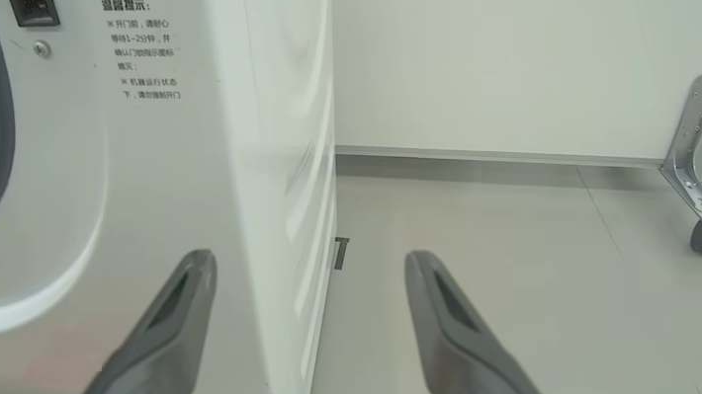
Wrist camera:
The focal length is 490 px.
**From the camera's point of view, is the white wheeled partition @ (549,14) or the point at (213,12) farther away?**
the white wheeled partition @ (549,14)

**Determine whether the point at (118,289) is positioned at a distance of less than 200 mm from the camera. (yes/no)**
no

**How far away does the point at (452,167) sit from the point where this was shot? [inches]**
approximately 41.2 in

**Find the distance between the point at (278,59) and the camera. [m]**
approximately 0.345 m

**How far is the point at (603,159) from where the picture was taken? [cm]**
approximately 90.8 cm

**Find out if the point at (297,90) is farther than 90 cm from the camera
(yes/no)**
no

